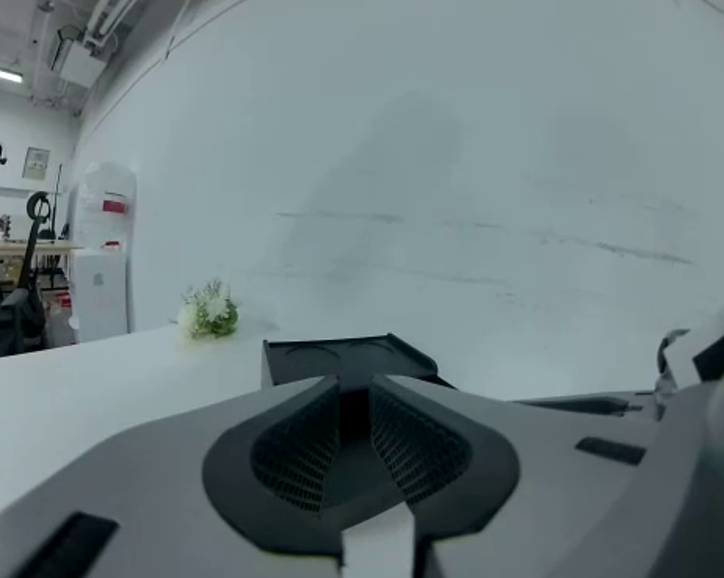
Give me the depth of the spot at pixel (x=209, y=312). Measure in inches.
That's 18.4 in.

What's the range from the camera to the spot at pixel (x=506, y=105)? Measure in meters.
About 0.355 m.

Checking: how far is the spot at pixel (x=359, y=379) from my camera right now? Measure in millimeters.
The spot at pixel (x=359, y=379) sits about 307 mm away.

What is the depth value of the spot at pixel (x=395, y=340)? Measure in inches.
The depth is 16.9 in.

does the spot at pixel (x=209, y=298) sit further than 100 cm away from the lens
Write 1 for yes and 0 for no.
0

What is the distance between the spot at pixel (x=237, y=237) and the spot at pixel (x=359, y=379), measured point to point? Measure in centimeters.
About 55.2 cm.

